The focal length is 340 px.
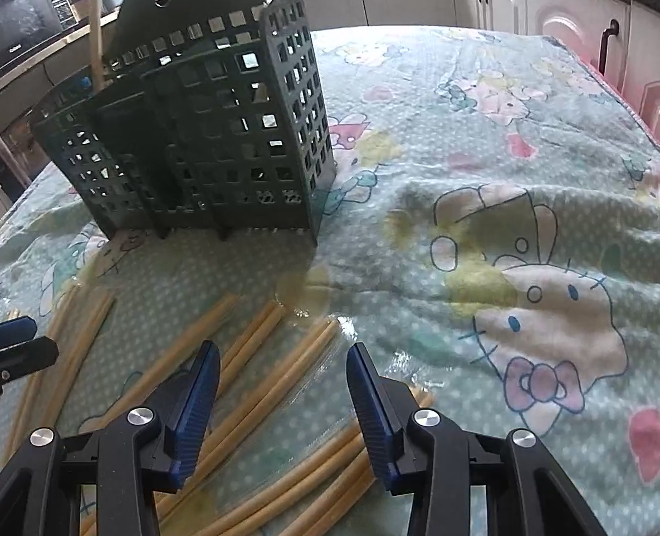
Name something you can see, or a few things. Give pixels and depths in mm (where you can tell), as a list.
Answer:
- dark green slotted utensil holder (202, 141): 147 mm
- microwave (3, 29)

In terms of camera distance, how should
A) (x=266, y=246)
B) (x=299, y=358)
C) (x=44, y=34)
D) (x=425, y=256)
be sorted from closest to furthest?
(x=299, y=358)
(x=425, y=256)
(x=266, y=246)
(x=44, y=34)

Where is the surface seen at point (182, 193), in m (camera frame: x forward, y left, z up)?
(0.181, 0.084, 0.043)

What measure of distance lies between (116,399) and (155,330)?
0.043 meters

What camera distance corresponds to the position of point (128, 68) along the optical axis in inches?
7.06

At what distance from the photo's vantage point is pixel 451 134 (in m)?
0.226

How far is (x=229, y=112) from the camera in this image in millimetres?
133

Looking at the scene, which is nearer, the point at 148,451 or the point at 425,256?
the point at 148,451

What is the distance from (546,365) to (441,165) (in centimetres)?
13.5

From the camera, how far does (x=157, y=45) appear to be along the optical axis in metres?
0.166

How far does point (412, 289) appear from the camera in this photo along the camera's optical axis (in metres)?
0.152

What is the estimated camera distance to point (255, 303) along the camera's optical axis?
162 millimetres

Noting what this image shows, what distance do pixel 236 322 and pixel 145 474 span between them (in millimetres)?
100

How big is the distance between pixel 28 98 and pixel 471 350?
1567 mm

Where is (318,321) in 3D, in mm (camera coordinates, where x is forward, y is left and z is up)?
(151, 5, -24)

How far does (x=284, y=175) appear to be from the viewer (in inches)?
6.26

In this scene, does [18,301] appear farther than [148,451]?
Yes

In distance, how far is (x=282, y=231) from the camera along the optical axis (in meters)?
0.190
